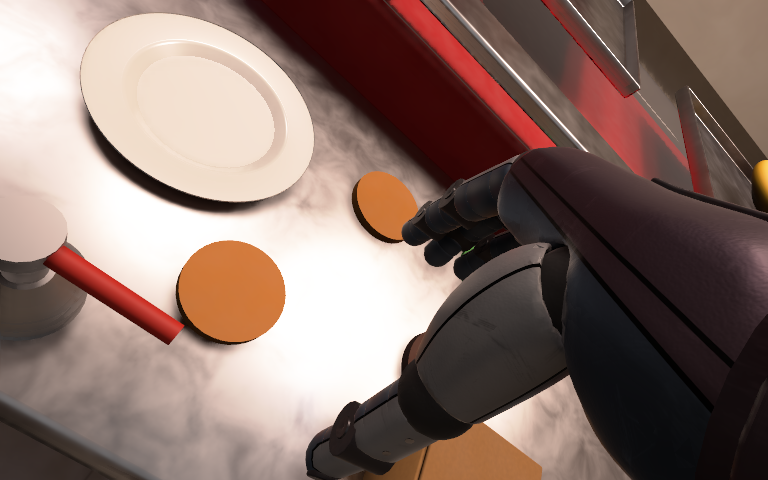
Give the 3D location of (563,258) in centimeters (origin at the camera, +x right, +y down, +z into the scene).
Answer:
(3.1, 0.3, 7.4)

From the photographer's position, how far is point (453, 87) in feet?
2.312

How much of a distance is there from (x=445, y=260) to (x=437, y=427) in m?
0.100

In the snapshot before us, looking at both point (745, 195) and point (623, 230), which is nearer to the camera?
point (623, 230)

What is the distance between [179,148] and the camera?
46.9 cm

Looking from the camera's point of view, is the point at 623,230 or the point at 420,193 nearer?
the point at 623,230

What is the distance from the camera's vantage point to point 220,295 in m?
0.423

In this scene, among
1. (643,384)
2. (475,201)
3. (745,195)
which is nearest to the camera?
(643,384)

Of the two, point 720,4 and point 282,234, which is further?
point 720,4

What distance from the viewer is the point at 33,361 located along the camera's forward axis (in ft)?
1.090

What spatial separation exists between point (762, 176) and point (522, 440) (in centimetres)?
84.8

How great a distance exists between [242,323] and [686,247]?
0.419m

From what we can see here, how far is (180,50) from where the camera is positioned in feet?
1.696

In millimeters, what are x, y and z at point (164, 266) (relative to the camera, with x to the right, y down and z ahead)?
(-214, 26, 416)

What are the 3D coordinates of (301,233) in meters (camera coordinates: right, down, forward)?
(-0.101, -0.008, 0.524)

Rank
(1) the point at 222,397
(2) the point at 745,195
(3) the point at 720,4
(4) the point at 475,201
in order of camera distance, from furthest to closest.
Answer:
1. (3) the point at 720,4
2. (2) the point at 745,195
3. (1) the point at 222,397
4. (4) the point at 475,201

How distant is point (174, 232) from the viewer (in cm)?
43.5

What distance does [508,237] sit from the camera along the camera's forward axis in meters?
0.167

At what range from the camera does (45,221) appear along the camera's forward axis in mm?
266

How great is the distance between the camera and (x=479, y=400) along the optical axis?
0.268 ft

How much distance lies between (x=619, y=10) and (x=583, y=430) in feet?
3.580

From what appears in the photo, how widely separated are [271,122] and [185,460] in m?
0.394

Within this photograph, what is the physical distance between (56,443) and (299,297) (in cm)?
24.0
